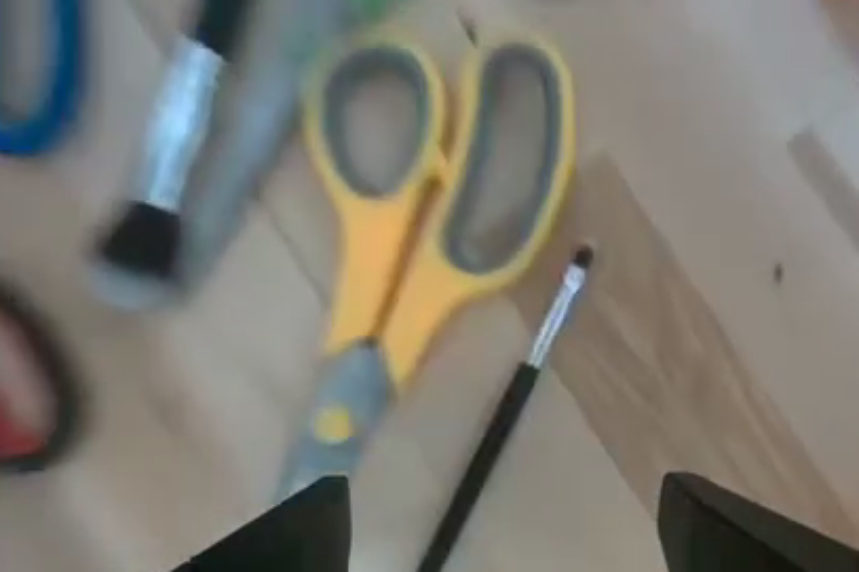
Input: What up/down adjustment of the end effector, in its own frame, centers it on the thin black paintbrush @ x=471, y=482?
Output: Down 3.4 cm
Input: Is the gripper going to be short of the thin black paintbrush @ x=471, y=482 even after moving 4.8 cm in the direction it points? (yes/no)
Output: Yes
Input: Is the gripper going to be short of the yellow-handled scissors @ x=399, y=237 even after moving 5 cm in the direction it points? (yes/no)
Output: Yes
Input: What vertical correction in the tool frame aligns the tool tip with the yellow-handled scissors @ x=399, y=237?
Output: Up 3.0 cm
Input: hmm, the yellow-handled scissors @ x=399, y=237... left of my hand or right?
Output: left
